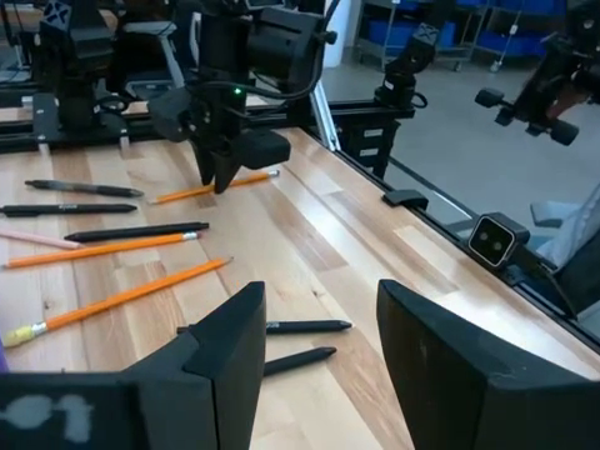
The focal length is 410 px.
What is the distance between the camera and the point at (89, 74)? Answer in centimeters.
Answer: That's 53.3cm.
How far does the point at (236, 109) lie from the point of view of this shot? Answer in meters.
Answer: Depth: 0.436m.
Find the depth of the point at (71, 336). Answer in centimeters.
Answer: Approximately 30.7cm.
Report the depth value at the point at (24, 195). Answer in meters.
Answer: It's 0.459m away.
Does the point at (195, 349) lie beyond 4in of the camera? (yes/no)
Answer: no
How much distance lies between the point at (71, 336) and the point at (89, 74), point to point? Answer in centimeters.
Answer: About 38.1cm apart.
